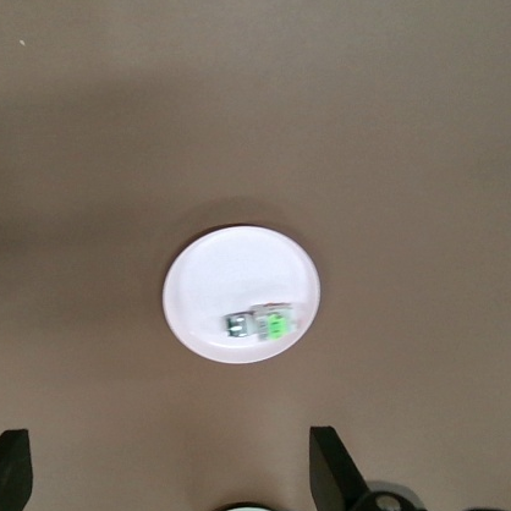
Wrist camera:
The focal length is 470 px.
Say whether the pink plate near (224, 274) is less than 18 centimetres from the pincer tips.
Answer: no
left/right distance from the fingertips to the green cap near (259, 324)
Answer: 8.4 centimetres right
Say the depth of the green cap near (259, 324).
Answer: around 56.8 centimetres
